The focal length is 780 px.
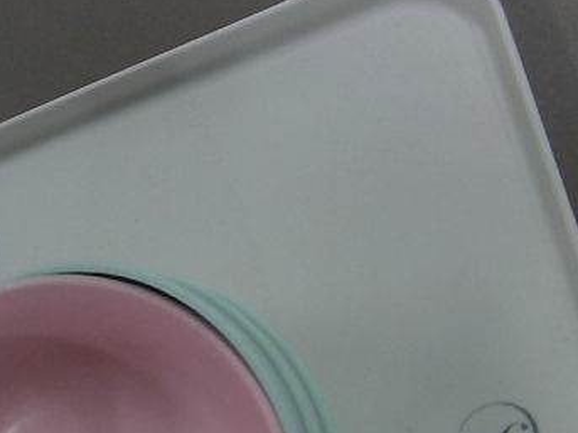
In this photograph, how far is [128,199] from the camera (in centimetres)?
31.1

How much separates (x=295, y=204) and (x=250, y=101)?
0.045m

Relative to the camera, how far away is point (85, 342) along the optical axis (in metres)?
0.233

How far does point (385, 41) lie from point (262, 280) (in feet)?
0.322

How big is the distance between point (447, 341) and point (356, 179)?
0.066 meters

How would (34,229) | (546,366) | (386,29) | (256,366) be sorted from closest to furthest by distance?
(256,366), (546,366), (386,29), (34,229)

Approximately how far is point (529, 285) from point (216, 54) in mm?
144

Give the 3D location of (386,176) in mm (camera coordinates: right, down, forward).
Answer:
(35, -14, 288)

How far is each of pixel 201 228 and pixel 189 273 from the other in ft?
0.060

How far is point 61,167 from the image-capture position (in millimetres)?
321

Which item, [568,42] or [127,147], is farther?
[127,147]

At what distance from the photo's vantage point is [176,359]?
0.223m

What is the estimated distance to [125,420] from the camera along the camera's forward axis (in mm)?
248

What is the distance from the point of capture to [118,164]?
0.315m

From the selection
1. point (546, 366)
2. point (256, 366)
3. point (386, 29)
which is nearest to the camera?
point (256, 366)

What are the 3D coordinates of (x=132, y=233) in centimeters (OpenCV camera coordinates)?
(-6.3, 0.7, 30.9)

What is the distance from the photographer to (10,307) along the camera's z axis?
0.222 m

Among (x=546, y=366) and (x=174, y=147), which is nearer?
(x=546, y=366)

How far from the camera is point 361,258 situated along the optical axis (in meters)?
0.285

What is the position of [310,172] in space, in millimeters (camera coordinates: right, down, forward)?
(8, -16, 295)

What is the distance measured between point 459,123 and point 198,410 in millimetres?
136

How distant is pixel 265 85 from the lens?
0.304 m

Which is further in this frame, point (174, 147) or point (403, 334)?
point (174, 147)
